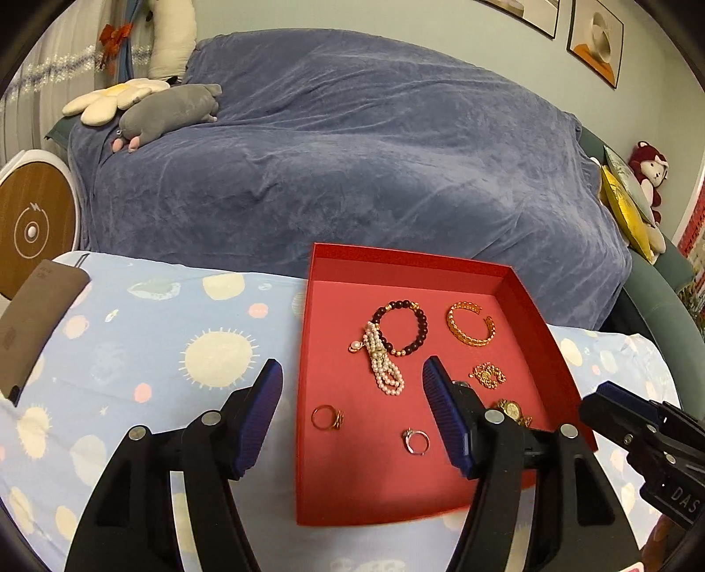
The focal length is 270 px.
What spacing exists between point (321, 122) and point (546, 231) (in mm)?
825

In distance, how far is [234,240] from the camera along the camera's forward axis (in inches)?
27.37

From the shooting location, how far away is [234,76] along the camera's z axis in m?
0.835

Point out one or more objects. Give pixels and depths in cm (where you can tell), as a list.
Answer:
- white pearl strand (380, 360)
- gold ring (327, 417)
- small gold watch (511, 411)
- stone (415, 440): 18.7 cm
- open gold link bangle (470, 323)
- gold chain pendant (487, 375)

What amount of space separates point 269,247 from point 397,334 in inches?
21.37

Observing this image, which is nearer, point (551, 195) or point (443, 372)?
point (443, 372)

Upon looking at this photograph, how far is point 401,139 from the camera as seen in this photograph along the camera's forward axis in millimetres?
823

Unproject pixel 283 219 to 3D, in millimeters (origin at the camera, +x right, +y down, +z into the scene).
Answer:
(-178, -194, 657)

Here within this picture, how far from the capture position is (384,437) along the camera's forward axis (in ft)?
0.612

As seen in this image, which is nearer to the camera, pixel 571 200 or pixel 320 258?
pixel 320 258

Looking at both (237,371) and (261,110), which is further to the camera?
(261,110)

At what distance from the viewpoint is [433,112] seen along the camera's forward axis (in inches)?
32.57

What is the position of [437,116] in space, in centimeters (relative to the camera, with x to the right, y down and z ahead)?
(31.4, -67.2, 83.0)

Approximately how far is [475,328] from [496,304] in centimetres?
6.4

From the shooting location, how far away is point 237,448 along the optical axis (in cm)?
6.5

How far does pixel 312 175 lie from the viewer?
610mm

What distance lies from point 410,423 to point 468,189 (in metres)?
0.650

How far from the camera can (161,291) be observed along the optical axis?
243 millimetres
